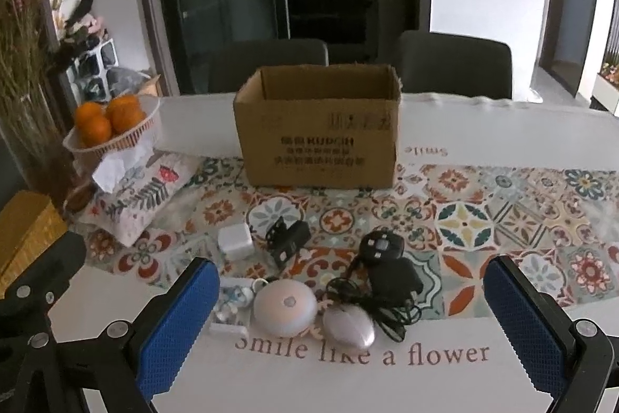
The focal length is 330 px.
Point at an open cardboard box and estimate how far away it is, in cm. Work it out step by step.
Position in the image: (317, 137)
Edges: (236, 127), (398, 127)
Size in pixels = 398 − 236 = 162 px
Physical size ≈ 22.9 cm
Distance = focal length × physical size ÷ size in pixels = 330 × 22.9 ÷ 162 = 46.6 cm
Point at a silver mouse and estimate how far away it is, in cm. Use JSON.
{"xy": [349, 326], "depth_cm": 30.1}
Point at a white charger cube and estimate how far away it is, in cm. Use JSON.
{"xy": [235, 241], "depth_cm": 39.3}
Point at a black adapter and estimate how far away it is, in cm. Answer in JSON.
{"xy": [288, 237], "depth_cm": 40.2}
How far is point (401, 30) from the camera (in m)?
1.682
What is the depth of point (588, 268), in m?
0.356
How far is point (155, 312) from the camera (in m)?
0.074
